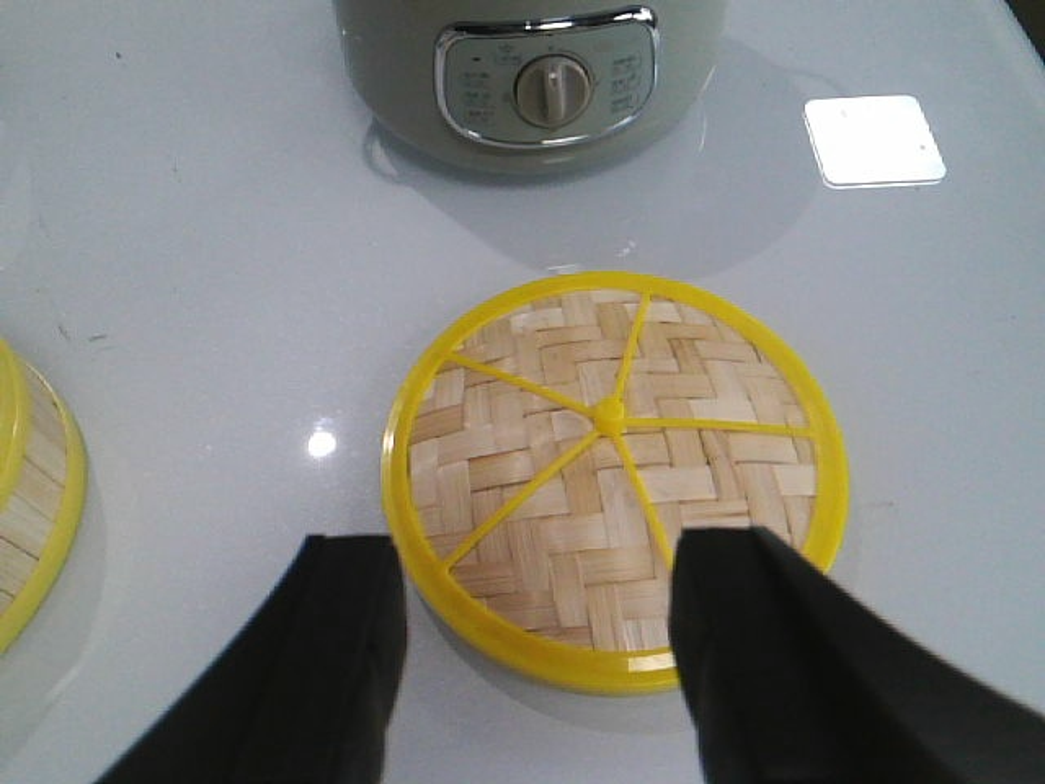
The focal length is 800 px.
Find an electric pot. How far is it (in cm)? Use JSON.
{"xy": [506, 85], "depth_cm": 43.2}
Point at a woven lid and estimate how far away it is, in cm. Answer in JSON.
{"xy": [596, 415], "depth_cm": 37.5}
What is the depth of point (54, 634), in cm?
37.1
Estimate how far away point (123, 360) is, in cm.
45.5
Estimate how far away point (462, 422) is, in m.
0.393
